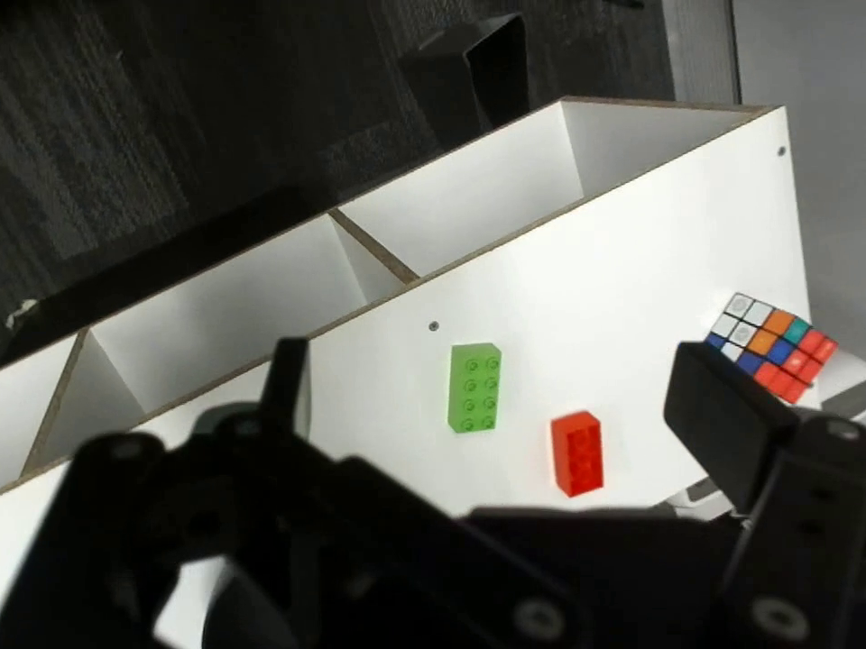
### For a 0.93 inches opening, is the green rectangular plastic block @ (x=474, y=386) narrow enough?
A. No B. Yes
A

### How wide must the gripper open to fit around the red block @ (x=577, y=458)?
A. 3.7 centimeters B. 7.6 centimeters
A

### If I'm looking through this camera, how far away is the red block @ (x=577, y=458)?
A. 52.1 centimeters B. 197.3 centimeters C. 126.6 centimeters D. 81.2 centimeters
A

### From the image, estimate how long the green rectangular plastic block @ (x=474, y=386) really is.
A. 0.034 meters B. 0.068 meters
B

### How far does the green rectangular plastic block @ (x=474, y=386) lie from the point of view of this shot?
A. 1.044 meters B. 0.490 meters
B

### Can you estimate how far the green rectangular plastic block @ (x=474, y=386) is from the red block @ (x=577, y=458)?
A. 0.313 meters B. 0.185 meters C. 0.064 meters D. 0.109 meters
D

